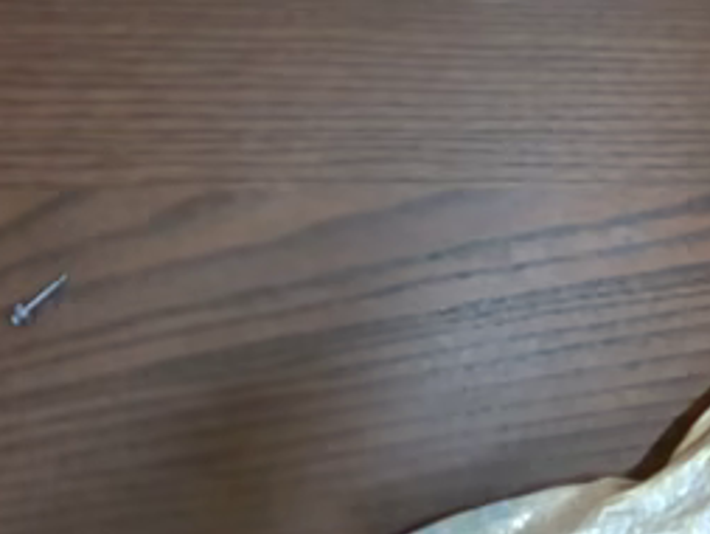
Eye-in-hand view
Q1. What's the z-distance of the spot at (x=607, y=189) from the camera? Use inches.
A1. Roughly 13 inches.

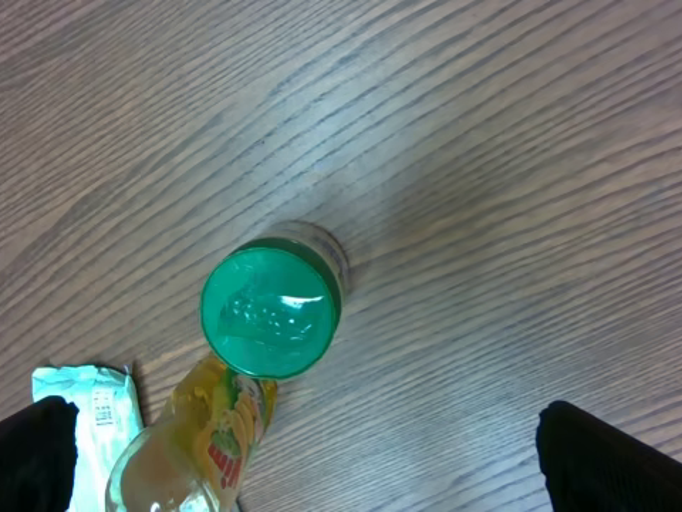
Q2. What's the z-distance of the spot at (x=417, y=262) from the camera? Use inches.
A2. Roughly 11 inches.

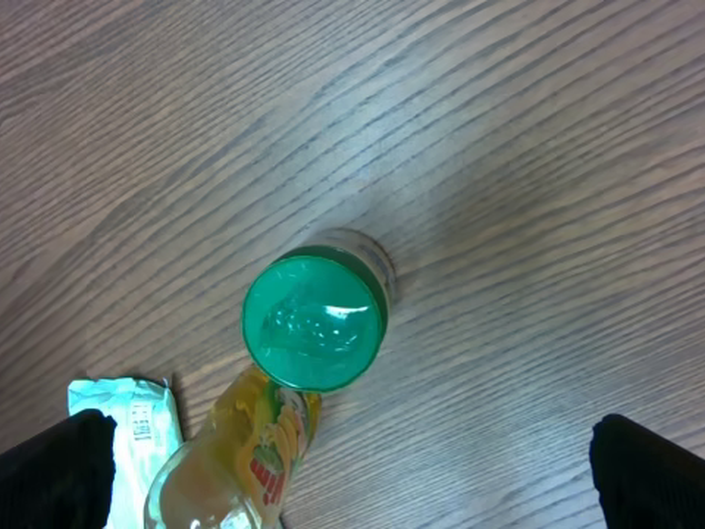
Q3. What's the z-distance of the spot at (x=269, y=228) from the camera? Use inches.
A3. Roughly 12 inches.

